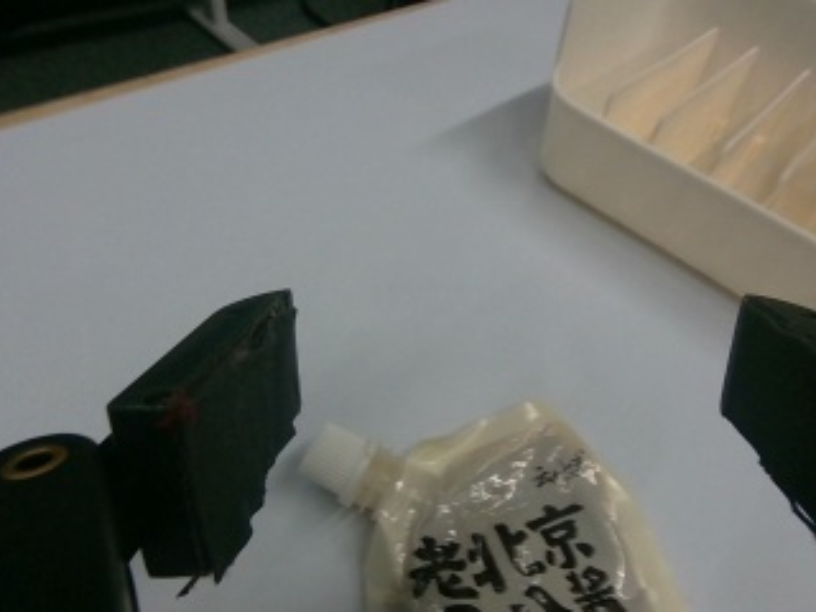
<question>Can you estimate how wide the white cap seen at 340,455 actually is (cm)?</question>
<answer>1.8 cm</answer>
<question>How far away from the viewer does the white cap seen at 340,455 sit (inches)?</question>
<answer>6.3 in</answer>
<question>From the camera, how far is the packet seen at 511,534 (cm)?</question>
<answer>16.2 cm</answer>
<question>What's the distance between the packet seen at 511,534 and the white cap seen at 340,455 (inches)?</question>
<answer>2.2 in</answer>
